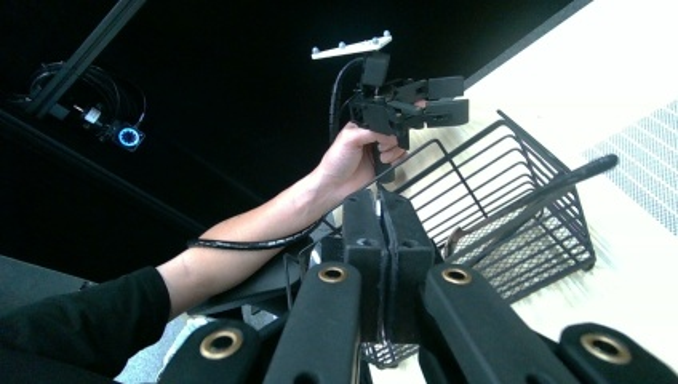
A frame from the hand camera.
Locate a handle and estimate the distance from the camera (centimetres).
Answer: (552, 186), 20.2 centimeters
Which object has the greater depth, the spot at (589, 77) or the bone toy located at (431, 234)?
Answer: no bone toy in view
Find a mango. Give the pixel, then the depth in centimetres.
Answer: can't see any mango
